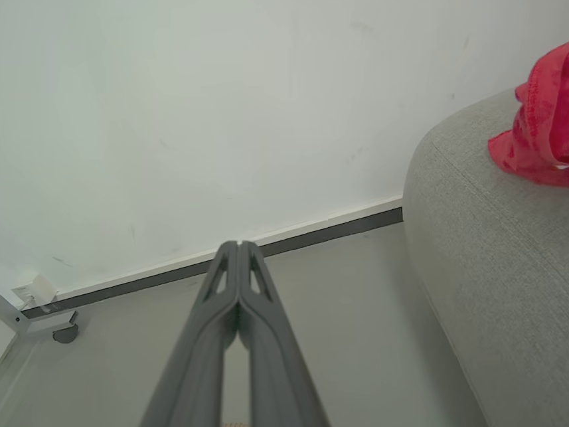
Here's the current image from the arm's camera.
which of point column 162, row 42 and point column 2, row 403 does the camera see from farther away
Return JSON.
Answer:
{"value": "point column 2, row 403"}
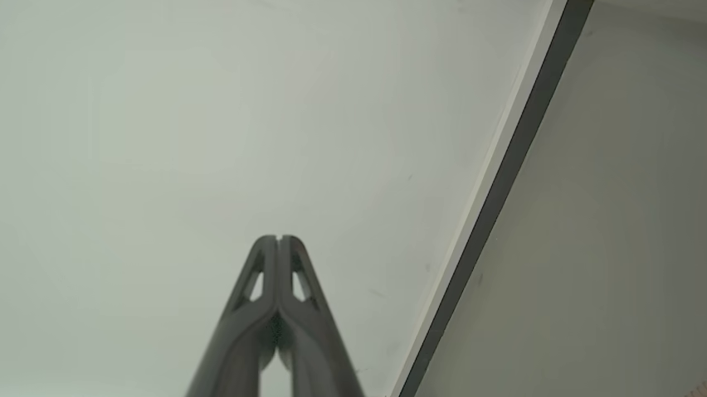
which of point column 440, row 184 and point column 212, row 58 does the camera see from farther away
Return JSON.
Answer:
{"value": "point column 440, row 184"}
